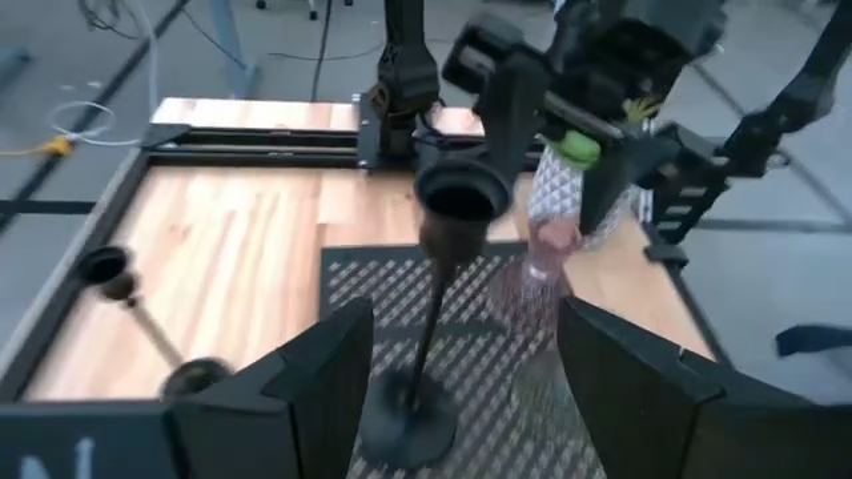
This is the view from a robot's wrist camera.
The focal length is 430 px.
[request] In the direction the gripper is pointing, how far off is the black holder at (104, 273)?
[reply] 0.153 metres
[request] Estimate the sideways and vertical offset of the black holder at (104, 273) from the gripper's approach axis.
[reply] 0.219 metres to the left / 0.056 metres down
